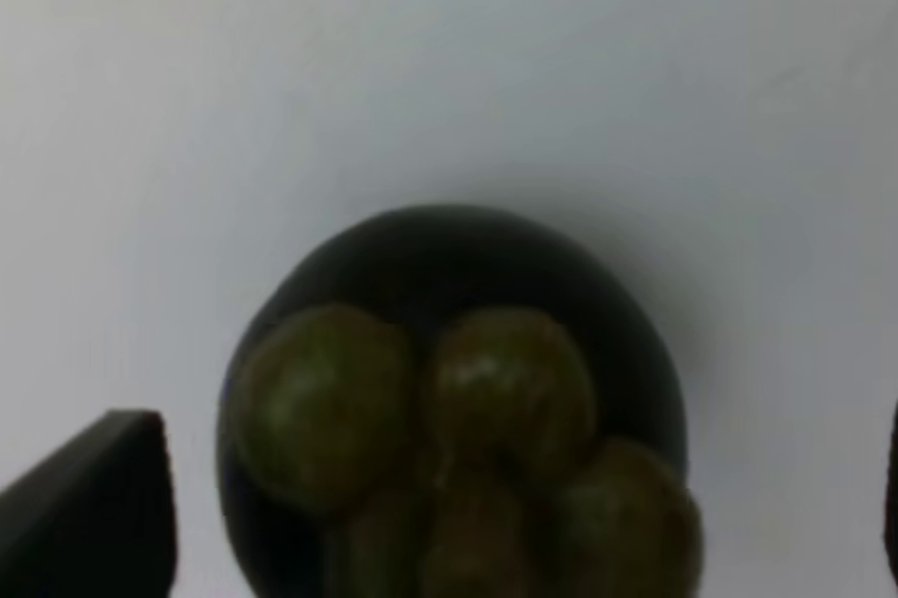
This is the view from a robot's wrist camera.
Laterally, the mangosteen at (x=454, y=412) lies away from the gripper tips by 0.009 m left.
